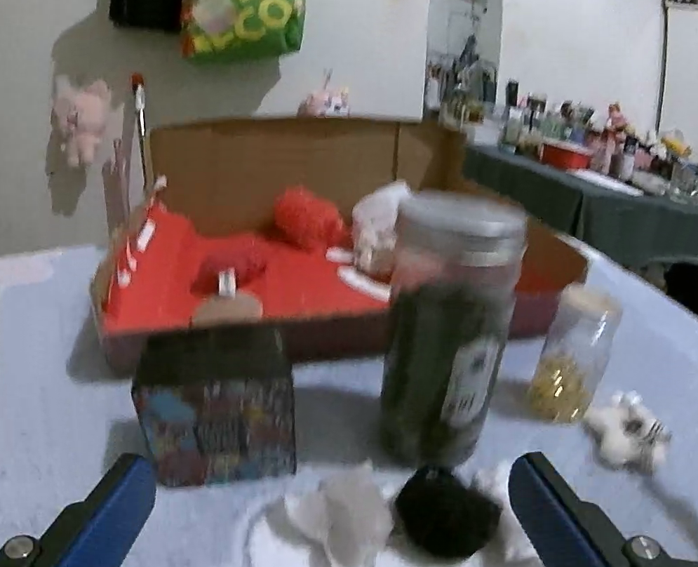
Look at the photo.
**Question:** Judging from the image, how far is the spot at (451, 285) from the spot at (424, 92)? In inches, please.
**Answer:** 54.0

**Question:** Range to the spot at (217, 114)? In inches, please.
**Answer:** 47.2

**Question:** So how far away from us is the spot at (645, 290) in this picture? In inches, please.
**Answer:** 17.4

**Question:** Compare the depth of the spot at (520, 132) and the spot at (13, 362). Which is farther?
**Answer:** spot at (520, 132)

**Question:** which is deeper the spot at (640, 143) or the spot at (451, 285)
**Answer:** spot at (640, 143)

